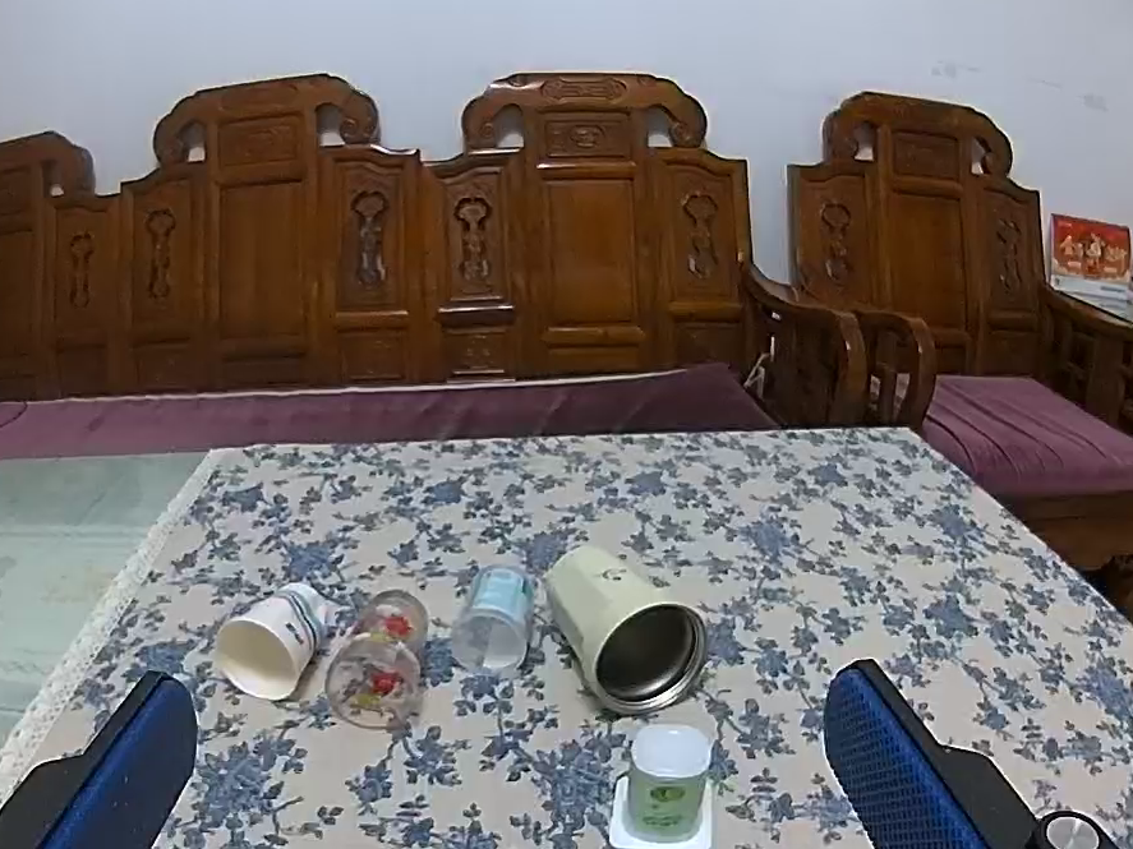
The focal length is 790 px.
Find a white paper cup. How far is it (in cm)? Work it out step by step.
Pixel: (268, 642)
Edges: (236, 615), (310, 659)
Span in the image = √((310 - 236)² + (659 - 615)²) = 86 px
Real span ≈ 6.4 cm
Depth = focal length × real span / span in the image = 790 × 6.4 / 86 = 58.8 cm
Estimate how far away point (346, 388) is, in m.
1.624
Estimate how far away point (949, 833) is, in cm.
7.4
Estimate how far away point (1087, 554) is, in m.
1.177
